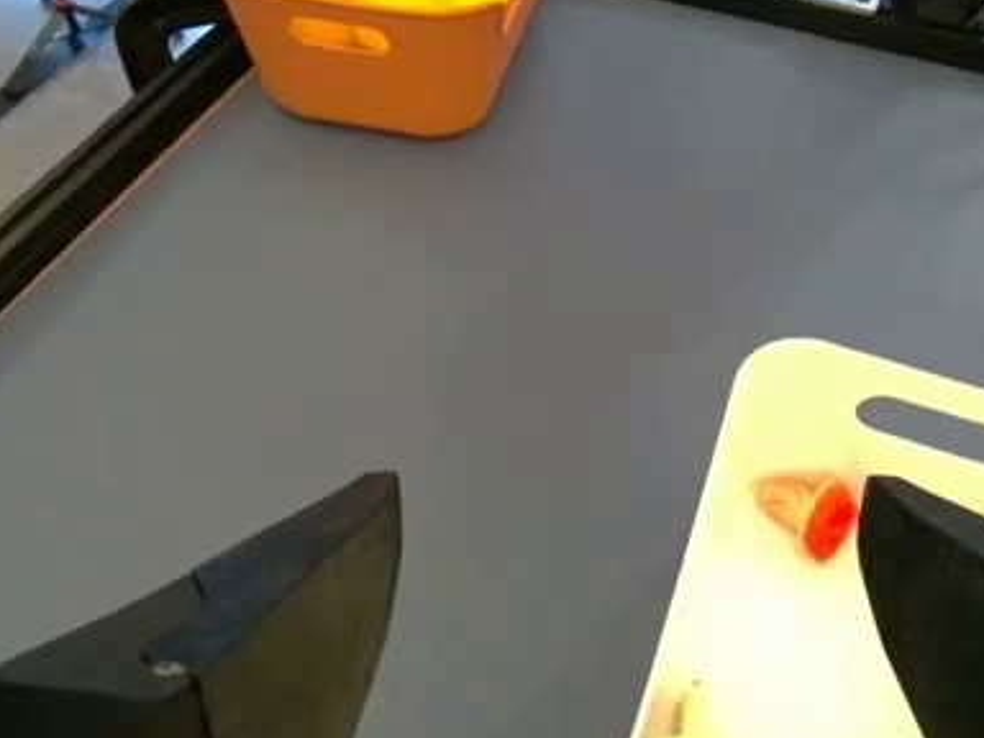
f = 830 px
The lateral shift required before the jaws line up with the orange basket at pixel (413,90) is 81 millimeters left.
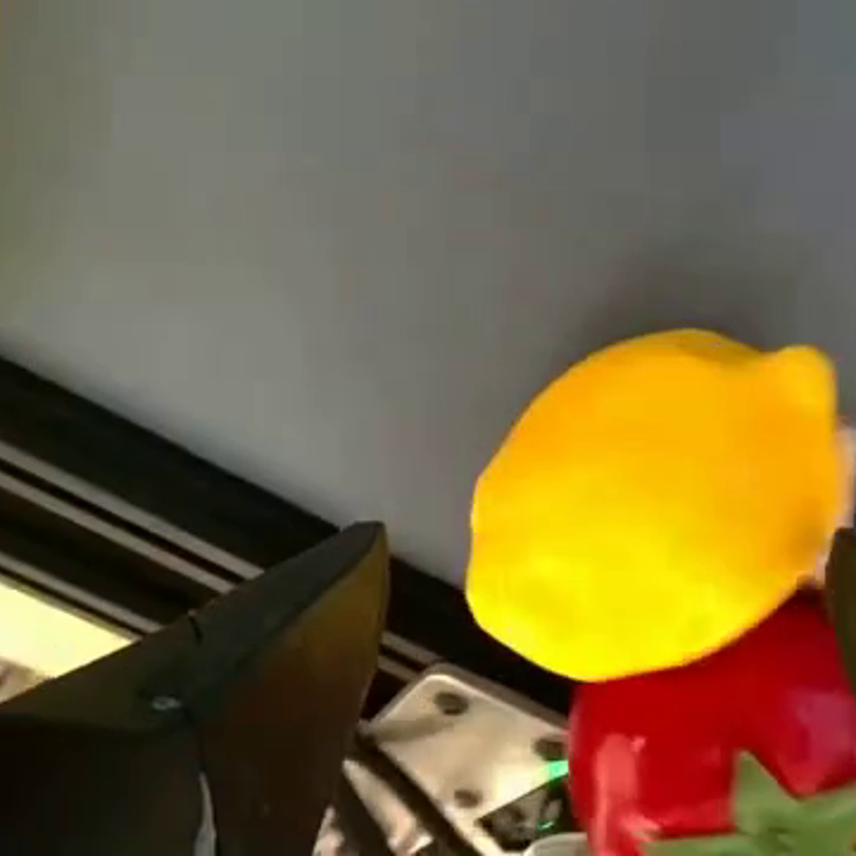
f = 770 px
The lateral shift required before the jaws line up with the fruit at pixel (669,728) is 13 millimeters right.
